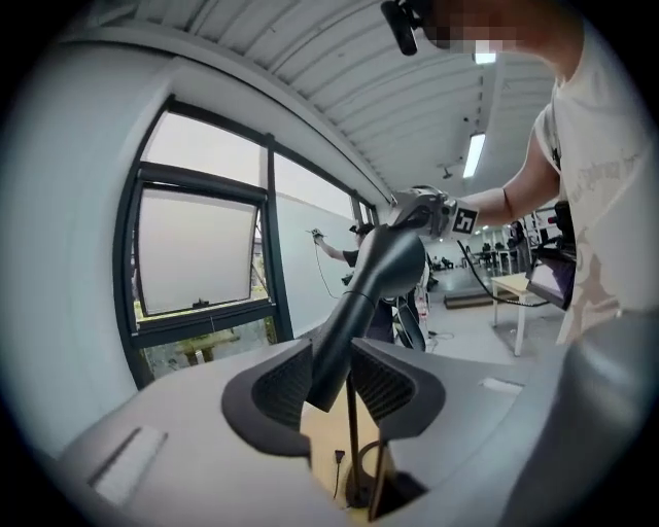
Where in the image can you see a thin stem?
(352, 433)

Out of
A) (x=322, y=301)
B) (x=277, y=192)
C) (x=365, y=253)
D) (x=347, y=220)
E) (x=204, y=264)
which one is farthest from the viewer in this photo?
(x=347, y=220)

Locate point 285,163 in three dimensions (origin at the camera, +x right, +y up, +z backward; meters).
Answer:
(-0.465, 1.037, -1.440)

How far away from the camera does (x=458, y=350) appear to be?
1.521m

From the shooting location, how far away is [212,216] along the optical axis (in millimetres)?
899

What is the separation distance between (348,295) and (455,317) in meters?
3.579

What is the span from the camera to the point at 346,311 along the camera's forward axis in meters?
0.163

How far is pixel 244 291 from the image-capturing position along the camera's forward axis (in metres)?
1.061

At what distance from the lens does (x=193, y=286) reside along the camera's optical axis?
0.773 m

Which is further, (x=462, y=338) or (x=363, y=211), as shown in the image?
(x=363, y=211)

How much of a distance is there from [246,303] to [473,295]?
14.556 feet

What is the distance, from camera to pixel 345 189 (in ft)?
7.883

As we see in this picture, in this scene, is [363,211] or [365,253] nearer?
[365,253]

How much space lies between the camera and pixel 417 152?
2023mm

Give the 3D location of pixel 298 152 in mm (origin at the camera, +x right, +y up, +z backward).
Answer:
(-364, 1244, -1543)

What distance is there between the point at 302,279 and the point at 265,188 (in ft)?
2.717

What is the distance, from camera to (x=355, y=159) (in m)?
1.896

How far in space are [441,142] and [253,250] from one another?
2.948 meters
